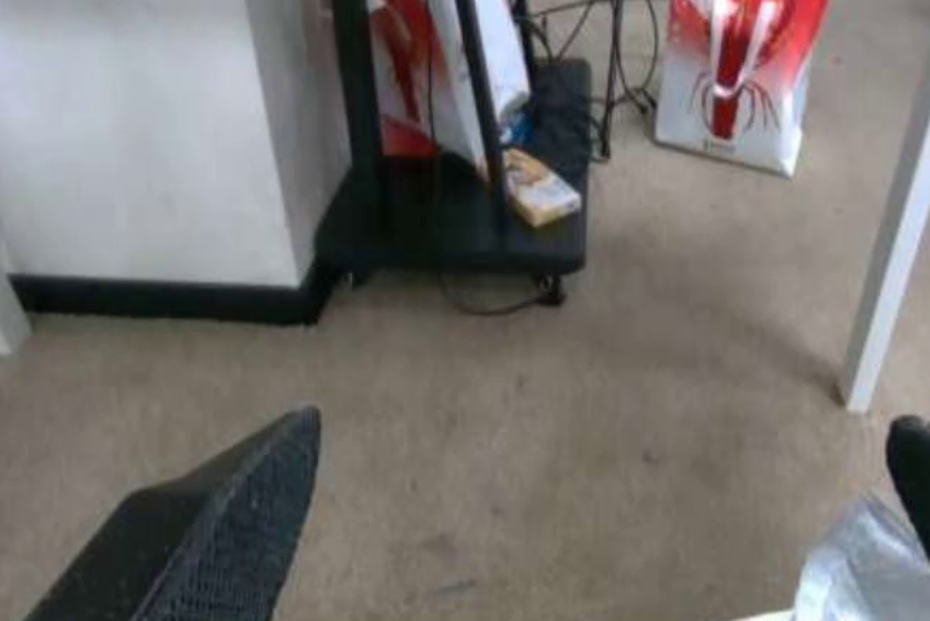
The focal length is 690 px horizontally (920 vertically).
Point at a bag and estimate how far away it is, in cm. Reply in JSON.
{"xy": [750, 2], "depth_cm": 124.6}
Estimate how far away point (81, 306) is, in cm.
103.9
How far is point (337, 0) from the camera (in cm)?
93.3
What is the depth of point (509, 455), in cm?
87.8
